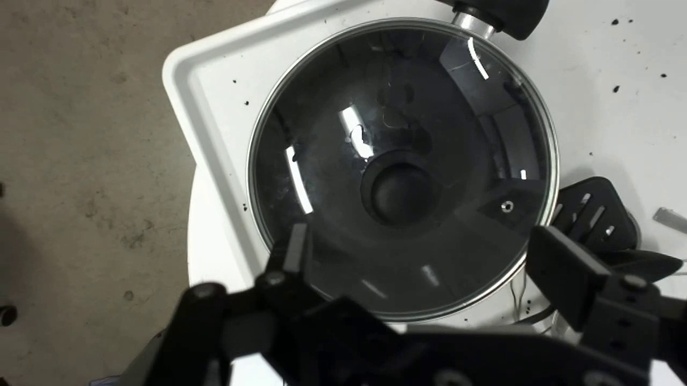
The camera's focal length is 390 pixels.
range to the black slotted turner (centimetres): 39.6
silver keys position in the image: Not in this picture.
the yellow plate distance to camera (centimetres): Not found.
